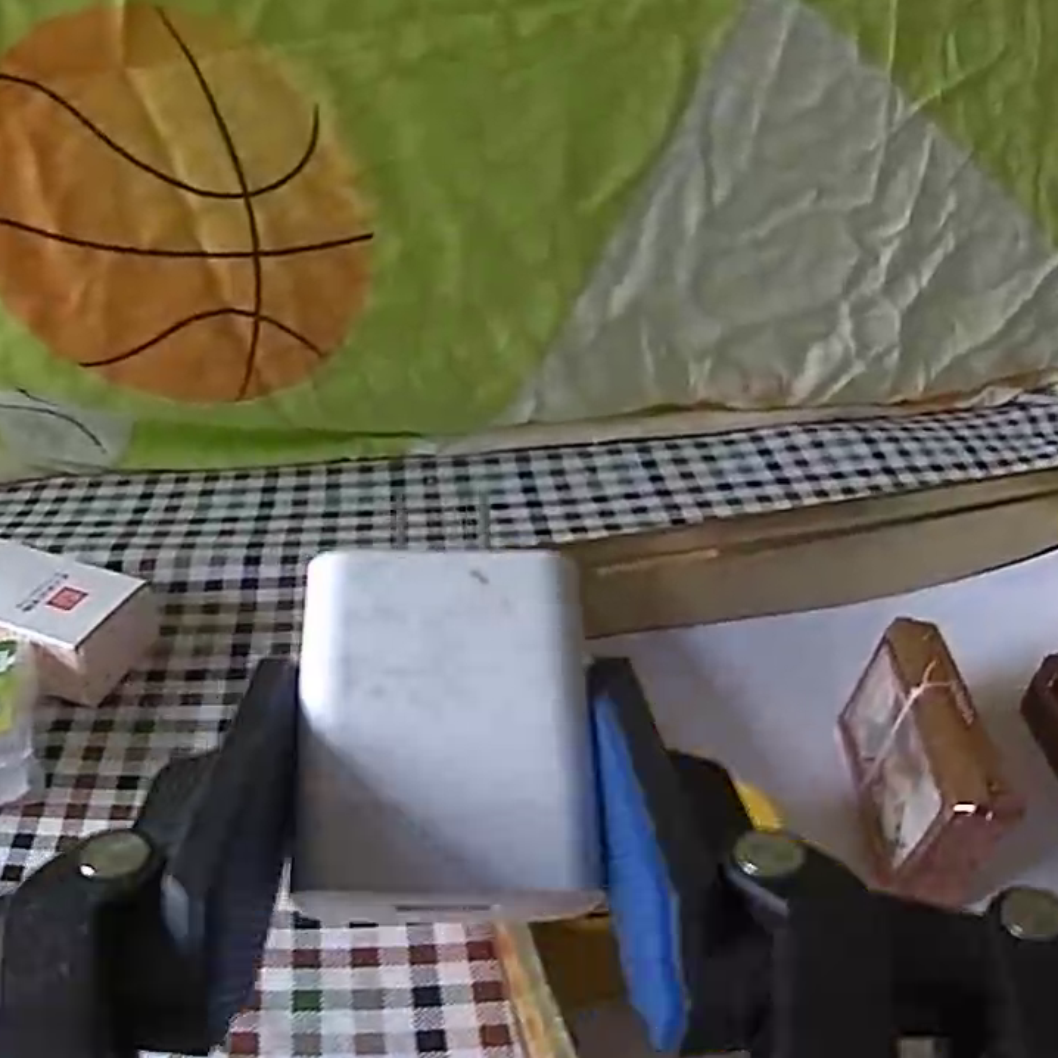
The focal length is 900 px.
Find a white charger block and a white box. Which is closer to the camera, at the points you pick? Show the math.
White charger block: pixel (447, 783), depth: about 10.1 cm
White box: pixel (86, 622), depth: about 27.0 cm
Compare the depths: 10.1 < 27.0
Closer to the camera: white charger block
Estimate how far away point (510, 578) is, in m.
0.119
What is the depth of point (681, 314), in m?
0.378
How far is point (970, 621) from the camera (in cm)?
28.2
